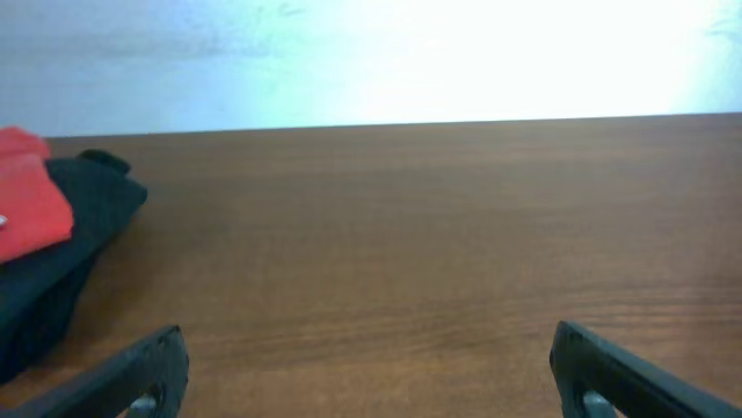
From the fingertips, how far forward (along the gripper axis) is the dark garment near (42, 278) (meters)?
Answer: About 0.139 m
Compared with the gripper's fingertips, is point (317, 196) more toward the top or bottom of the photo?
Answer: Top
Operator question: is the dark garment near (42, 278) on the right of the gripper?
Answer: No
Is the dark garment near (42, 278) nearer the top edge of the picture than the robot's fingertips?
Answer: Yes
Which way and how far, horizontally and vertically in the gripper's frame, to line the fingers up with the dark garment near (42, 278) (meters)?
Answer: Left: 0.229 m / down: 0.083 m
